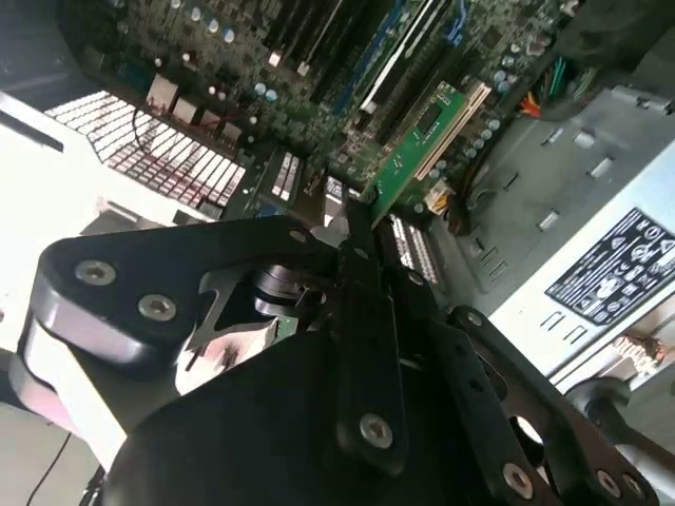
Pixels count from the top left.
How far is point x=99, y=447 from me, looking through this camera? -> Somewhere near 6.9 centimetres.
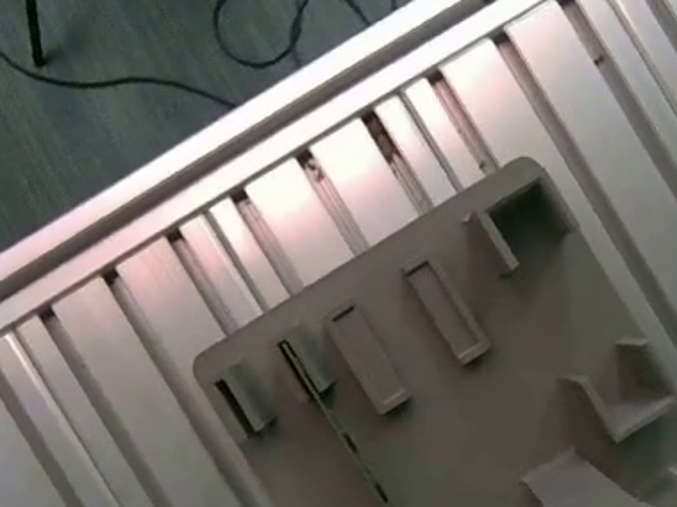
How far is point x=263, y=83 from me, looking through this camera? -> Somewhere near 126.0 centimetres.
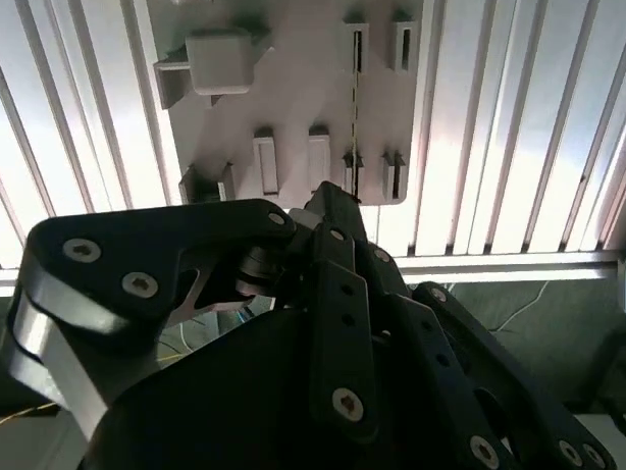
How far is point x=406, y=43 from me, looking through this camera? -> Somewhere near 29.7 centimetres.
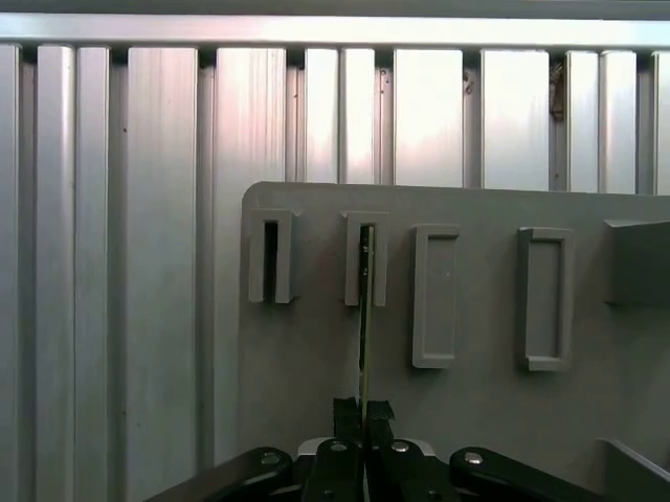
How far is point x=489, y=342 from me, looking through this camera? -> Somewhere near 17.7 centimetres.
